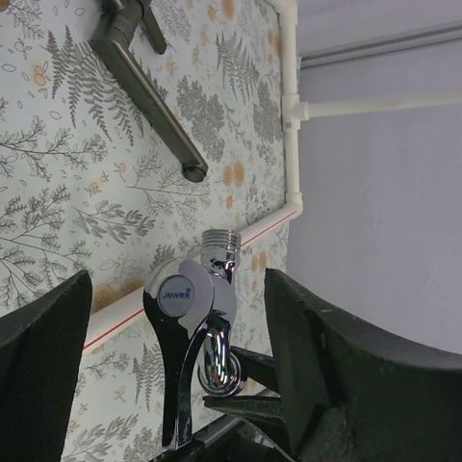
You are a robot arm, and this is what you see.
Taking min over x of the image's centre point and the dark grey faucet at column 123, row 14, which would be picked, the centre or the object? The object.
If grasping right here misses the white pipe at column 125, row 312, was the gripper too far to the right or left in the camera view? Right.
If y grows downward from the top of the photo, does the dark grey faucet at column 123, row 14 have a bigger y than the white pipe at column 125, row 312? No.
